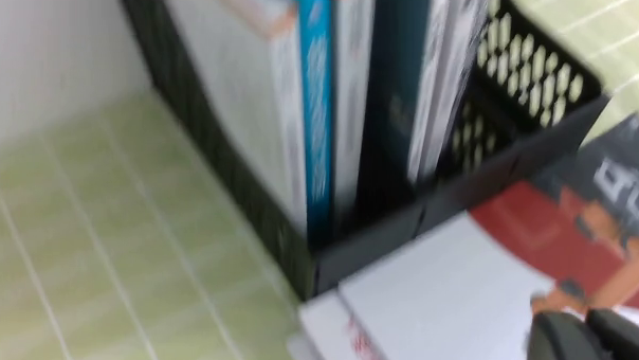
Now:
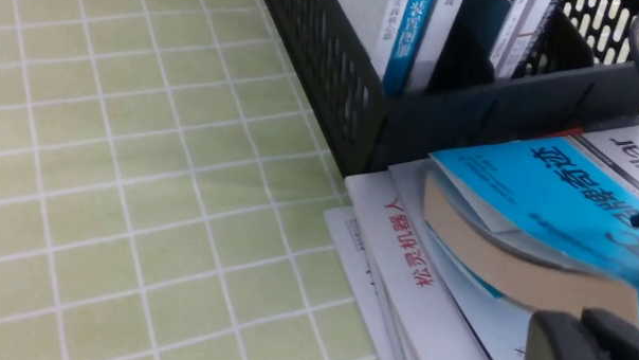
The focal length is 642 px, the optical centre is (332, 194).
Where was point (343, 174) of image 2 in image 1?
[295, 293]
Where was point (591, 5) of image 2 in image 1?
[506, 43]
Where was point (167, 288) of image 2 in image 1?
out of view
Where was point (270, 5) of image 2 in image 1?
[184, 122]
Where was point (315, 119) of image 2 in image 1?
[256, 240]
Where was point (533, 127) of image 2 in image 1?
[471, 203]
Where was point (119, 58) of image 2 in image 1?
[44, 233]
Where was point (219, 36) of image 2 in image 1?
[140, 174]
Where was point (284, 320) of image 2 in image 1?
out of view
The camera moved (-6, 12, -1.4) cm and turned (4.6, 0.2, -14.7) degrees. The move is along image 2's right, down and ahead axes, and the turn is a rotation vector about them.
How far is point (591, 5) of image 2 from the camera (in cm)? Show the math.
Match in image 1: (506, 43)
Lens distortion: small
Without the rotation = (506, 43) rotated by (-4.6, -0.2, 14.7) degrees = (527, 144)
Disparity in y = 144 − 5 = 139 px
Pixels from centre = 144 − 194 = -50 px
Depth = (focal length × move down − pixels from centre × move ahead) / disparity = (642 × 12 − (-50) × (-1.4)) / 139 = (7704 − 70) / 139 = 7634 / 139 = 54.9 cm
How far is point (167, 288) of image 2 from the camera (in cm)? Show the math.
Match in image 1: out of view, so can't triangulate
Depth by eye ≈ 40.8 cm
